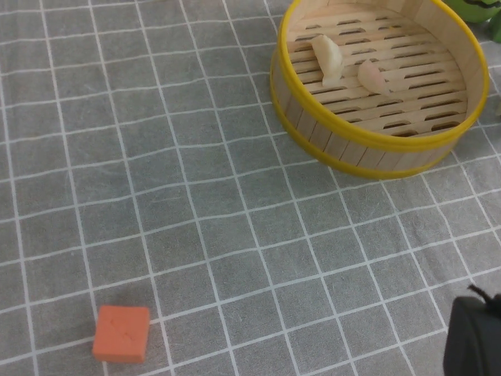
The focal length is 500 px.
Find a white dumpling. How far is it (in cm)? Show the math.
Location: (328, 55)
Edges: (322, 35), (336, 85)
Size in pixels = √((336 − 322)² + (85 − 35)²) = 52 px
Actual size ≈ 5.5 cm
Depth = focal length × actual size ÷ size in pixels = 500 × 5.5 ÷ 52 = 52.9 cm
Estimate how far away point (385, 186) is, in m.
0.53
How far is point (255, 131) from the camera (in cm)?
52.5
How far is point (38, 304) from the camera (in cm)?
40.9
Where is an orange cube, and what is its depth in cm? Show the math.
Location: (123, 322)
Edges: (118, 362), (124, 307)
Size in pixels = √((124 − 118)² + (362 − 307)²) = 55 px
Actual size ≈ 4.1 cm
Depth = focal length × actual size ÷ size in pixels = 500 × 4.1 ÷ 55 = 37.3 cm
